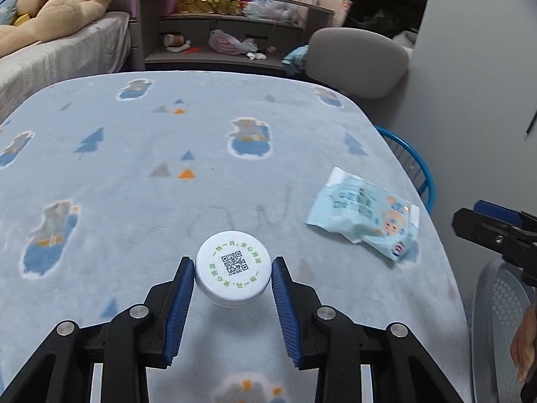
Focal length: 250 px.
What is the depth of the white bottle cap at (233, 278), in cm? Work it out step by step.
Real size ≈ 3.9 cm
Opposite edges: (233, 231), (233, 307)
Apparent size = 307 - 231 = 76 px
Distance = focal length × real size / apparent size = 250 × 3.9 / 76 = 12.8 cm
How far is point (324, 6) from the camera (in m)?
1.061
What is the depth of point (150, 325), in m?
0.072
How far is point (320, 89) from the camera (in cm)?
42.8
